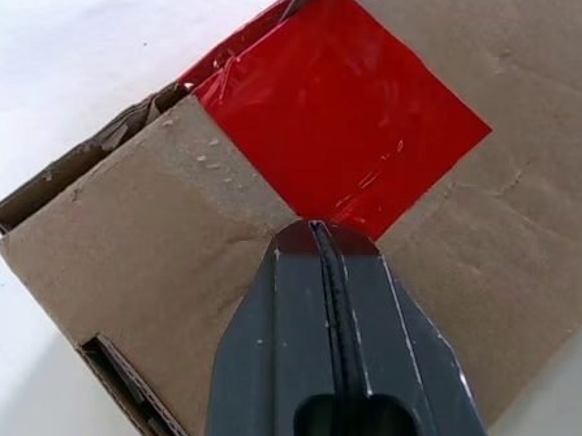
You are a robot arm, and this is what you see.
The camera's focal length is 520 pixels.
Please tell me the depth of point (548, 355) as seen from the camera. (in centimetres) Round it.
10 centimetres.
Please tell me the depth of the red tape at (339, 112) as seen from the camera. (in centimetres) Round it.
11 centimetres.
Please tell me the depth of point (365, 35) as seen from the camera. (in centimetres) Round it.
12 centimetres.
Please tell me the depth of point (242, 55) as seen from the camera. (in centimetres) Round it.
12 centimetres.
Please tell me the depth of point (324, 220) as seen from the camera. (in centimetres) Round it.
10 centimetres.
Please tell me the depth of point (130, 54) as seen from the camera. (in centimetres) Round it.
17 centimetres.
